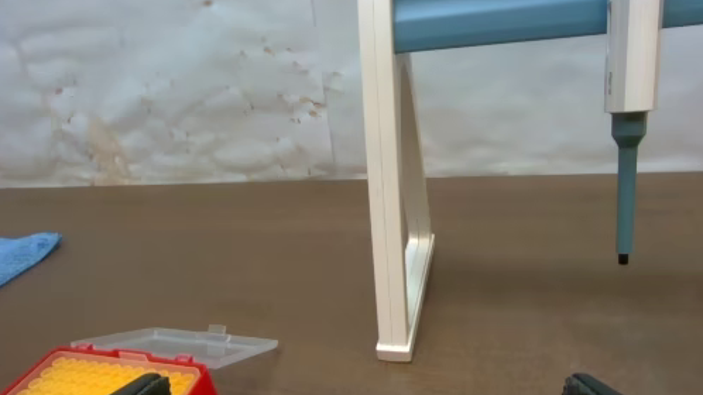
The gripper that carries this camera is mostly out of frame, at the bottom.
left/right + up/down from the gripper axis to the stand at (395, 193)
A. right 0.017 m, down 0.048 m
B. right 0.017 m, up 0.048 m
A.

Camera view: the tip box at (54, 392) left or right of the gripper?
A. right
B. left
B.

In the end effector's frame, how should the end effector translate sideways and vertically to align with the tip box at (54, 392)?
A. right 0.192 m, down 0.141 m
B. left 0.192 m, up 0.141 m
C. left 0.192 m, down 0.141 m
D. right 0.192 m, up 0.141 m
C.

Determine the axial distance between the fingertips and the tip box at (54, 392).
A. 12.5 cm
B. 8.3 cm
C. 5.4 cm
A.

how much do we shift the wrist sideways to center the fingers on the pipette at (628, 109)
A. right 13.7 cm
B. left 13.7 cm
A.

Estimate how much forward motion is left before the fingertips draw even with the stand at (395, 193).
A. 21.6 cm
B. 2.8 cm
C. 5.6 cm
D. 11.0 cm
A.

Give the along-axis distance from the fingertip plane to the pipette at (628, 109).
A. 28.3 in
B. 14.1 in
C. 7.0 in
C.

